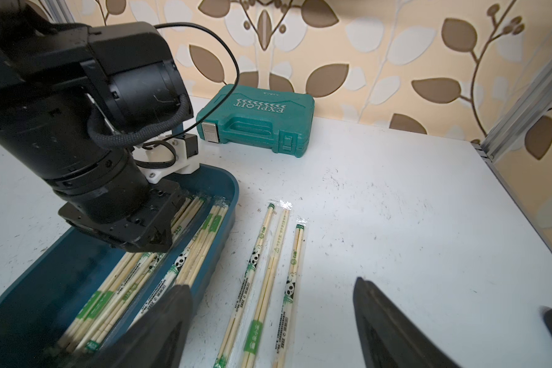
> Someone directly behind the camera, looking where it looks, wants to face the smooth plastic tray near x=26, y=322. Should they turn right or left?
left
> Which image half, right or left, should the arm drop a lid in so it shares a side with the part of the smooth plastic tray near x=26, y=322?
left
